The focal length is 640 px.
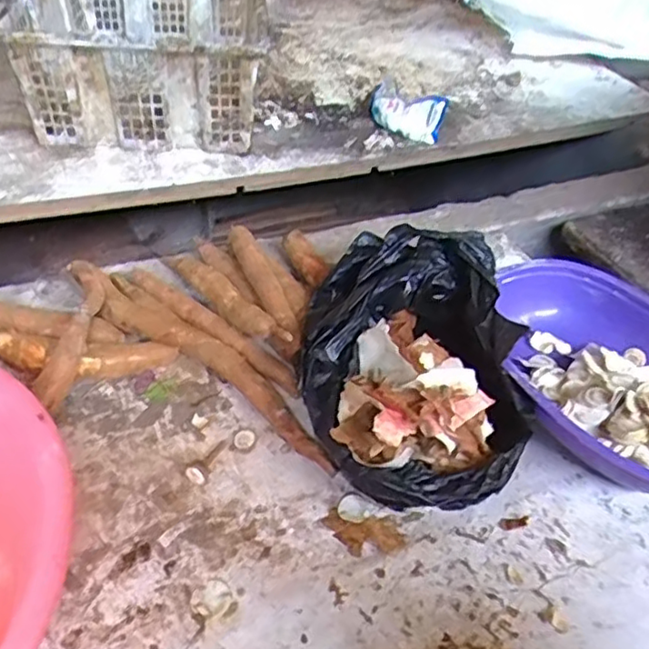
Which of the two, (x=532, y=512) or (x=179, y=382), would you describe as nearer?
(x=532, y=512)

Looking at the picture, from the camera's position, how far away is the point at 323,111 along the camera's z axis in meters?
1.062

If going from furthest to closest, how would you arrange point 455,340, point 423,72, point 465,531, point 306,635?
point 423,72 → point 455,340 → point 465,531 → point 306,635

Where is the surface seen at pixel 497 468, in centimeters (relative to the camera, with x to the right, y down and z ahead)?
(14.9, 12.4, 55.2)

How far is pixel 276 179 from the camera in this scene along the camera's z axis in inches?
36.05

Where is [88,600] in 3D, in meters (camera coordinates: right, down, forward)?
(-0.184, 0.215, 0.502)

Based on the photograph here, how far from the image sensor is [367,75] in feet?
3.898

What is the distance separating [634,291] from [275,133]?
1.869ft

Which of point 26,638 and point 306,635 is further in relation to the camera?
point 306,635

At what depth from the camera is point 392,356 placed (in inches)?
24.57

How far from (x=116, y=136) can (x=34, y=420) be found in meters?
0.547

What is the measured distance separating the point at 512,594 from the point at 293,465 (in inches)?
8.52

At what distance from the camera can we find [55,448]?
46.4cm

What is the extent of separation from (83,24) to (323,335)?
0.899 m

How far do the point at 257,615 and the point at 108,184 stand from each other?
58.3 centimetres

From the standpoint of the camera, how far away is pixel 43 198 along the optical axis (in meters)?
0.817

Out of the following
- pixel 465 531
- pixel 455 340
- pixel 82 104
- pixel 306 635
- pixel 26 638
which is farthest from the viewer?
pixel 82 104

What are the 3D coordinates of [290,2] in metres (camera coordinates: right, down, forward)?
(-0.075, -0.707, 1.412)

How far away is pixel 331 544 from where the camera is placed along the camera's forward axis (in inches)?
21.38

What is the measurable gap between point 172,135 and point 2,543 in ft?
1.980

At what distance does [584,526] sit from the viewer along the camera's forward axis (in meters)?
0.566

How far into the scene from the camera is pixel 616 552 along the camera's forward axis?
0.554m
